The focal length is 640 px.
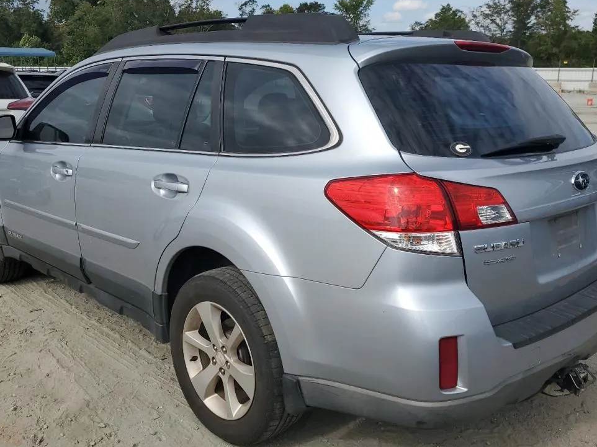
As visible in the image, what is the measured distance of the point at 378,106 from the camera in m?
2.46

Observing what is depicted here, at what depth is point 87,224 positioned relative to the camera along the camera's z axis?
3666 millimetres

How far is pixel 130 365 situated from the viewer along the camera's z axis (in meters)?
3.74

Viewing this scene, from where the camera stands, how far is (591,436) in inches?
118

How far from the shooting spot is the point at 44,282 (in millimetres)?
5283

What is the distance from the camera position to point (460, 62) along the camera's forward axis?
2.81 metres

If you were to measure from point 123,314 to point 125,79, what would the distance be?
133cm

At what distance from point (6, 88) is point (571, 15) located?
78.5 m

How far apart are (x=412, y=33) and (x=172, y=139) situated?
1.33 meters

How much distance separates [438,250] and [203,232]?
1.08m

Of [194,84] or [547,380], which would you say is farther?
[194,84]

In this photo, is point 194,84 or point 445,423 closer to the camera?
point 445,423

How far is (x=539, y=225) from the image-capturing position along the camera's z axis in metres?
2.47

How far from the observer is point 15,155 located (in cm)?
447

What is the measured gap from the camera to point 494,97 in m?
2.76

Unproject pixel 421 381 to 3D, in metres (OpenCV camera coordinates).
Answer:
(0.43, 0.55, 2.24)

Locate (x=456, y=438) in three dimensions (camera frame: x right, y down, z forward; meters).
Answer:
(0.74, 1.01, 2.99)

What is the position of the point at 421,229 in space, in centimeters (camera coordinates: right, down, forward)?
(43, 2, 224)

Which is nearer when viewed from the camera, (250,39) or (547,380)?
(547,380)

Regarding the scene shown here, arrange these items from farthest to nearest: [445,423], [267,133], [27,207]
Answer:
[27,207], [267,133], [445,423]

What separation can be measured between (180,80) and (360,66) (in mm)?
1129

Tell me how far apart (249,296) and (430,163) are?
910 millimetres

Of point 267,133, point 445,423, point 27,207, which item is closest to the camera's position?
point 445,423
